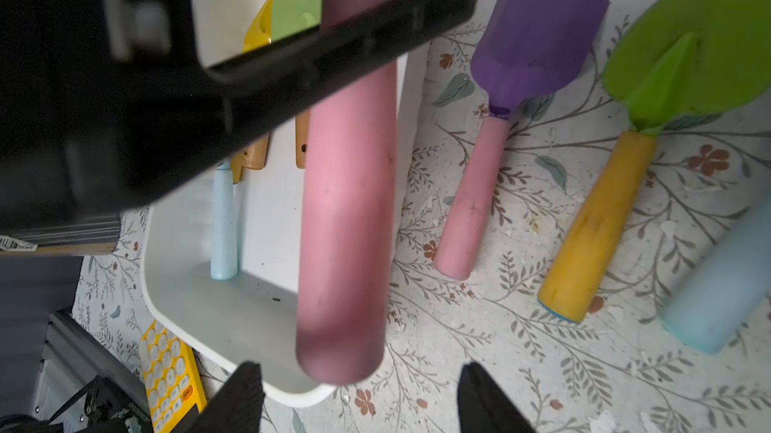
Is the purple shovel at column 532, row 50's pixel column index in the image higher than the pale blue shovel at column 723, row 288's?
no

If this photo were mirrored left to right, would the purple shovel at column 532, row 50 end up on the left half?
yes

